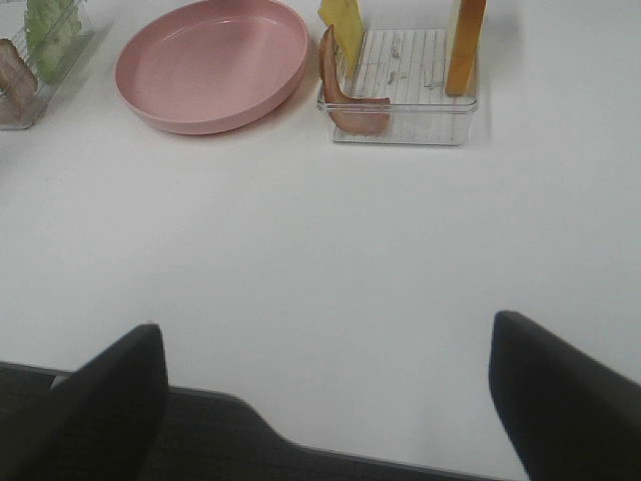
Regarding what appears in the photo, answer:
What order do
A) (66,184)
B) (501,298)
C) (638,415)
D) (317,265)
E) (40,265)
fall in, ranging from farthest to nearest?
(66,184) > (40,265) > (317,265) > (501,298) > (638,415)

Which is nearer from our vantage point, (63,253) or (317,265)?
(317,265)

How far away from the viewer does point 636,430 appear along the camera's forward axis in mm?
70

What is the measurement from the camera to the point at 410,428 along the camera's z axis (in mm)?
311

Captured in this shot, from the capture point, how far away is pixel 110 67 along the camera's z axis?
0.576m

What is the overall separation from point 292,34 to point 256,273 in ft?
0.936

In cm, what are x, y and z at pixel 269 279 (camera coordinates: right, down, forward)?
(-3.9, 4.4, 38.5)

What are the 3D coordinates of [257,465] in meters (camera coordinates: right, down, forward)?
(-0.039, 0.150, 0.311)

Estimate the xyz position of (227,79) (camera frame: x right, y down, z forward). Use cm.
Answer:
(-9.7, -14.9, 52.6)

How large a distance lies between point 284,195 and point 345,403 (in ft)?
0.597

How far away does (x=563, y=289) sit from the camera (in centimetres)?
34.9

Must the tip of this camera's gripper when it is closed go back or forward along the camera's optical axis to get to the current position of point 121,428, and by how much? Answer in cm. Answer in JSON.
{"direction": "back", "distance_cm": 2.5}

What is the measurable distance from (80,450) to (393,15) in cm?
56.5

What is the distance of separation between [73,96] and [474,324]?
47.7cm

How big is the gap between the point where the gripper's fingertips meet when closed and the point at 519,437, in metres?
0.046

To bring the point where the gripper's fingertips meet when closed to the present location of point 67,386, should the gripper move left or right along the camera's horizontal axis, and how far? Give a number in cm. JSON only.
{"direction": "left", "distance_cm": 4.5}

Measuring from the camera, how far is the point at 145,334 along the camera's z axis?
0.109 m

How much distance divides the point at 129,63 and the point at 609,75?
474 mm

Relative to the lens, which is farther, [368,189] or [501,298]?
[368,189]

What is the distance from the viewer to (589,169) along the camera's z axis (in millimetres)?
405

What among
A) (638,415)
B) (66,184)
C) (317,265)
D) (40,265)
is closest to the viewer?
(638,415)

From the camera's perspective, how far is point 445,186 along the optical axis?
0.414 metres

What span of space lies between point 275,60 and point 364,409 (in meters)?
0.368

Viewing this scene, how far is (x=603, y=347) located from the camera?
12.72 inches

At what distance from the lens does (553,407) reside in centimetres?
9.3

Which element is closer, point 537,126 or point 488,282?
point 488,282

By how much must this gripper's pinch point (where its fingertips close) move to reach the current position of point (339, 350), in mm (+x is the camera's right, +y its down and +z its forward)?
(12, 57, 225)
